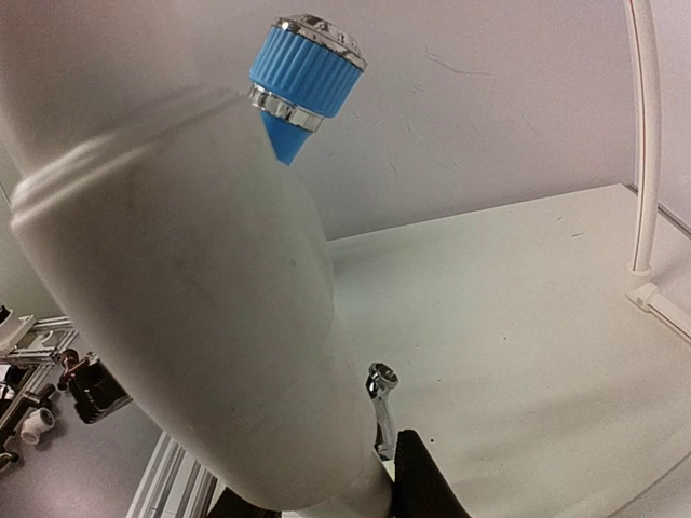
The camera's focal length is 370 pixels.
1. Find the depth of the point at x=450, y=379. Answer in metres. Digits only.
0.384
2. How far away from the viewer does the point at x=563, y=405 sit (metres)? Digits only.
0.304
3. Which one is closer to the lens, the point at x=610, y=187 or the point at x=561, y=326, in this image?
point at x=561, y=326
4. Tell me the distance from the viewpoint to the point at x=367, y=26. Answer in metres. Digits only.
0.550
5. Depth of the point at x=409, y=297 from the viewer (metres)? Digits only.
0.527
